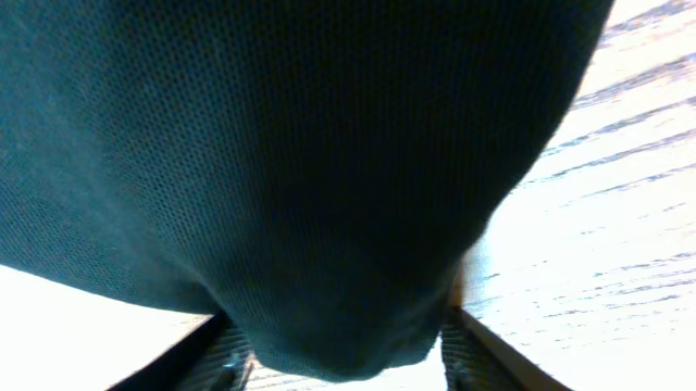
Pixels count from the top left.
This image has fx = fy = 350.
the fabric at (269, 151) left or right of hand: left
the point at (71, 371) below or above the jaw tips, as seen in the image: below
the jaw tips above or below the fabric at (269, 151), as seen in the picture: below
